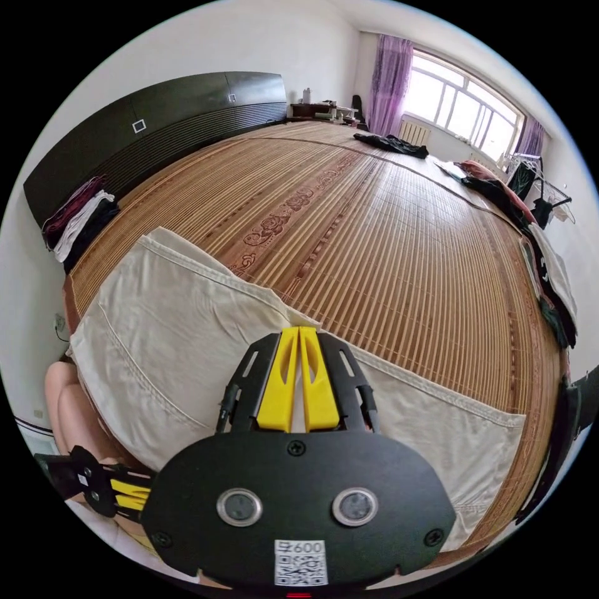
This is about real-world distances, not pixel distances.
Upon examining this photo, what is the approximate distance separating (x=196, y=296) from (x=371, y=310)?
0.921 feet

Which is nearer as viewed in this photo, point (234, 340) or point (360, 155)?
point (234, 340)

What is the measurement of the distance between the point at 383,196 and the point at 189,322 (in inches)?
23.22

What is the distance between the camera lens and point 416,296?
289 mm

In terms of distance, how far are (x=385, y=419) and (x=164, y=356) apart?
0.32 metres

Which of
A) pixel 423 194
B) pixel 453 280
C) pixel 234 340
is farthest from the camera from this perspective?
pixel 423 194

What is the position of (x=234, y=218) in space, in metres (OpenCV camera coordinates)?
(-0.159, -0.200, 0.393)

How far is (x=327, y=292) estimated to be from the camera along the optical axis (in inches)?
11.49

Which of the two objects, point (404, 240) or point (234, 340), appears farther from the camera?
point (404, 240)

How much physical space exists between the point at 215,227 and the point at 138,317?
0.26m

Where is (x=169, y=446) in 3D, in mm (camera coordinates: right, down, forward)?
(-166, 185, 136)

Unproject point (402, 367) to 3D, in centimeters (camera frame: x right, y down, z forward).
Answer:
(15.7, 10.0, 22.8)

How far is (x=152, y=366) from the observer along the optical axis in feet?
0.61

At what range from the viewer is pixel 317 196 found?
0.44m

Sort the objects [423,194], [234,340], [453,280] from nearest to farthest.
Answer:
[234,340] → [453,280] → [423,194]

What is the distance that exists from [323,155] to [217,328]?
0.79 metres

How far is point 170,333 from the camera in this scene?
21.7cm

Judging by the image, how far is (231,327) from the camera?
22.7 cm

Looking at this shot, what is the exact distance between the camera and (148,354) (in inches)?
7.77

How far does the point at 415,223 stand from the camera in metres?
0.40

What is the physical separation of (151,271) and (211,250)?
13.5 cm

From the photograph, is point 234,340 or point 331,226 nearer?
point 234,340

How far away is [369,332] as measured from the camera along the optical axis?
257 millimetres
